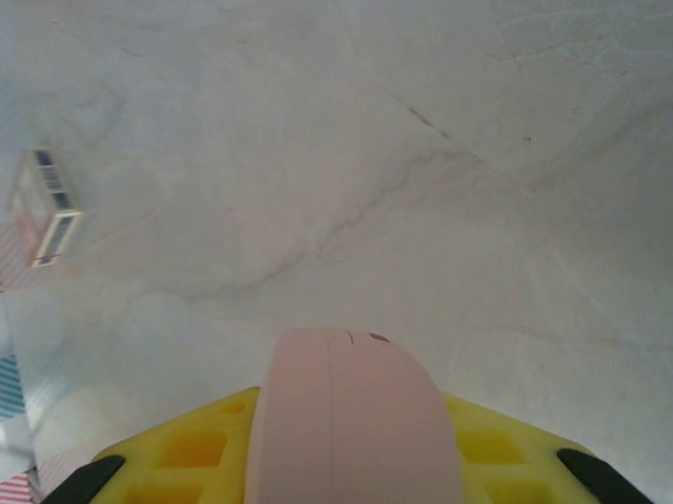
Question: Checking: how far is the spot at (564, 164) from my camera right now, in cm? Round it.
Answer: 11 centimeters

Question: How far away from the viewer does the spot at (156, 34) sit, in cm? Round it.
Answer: 21 centimeters

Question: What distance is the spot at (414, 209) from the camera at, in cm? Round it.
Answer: 14 centimeters

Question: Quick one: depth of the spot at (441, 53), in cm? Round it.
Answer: 13 centimeters

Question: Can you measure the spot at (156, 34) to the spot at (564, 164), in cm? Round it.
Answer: 20 centimeters

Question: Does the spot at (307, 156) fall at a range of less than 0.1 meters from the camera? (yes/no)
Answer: No

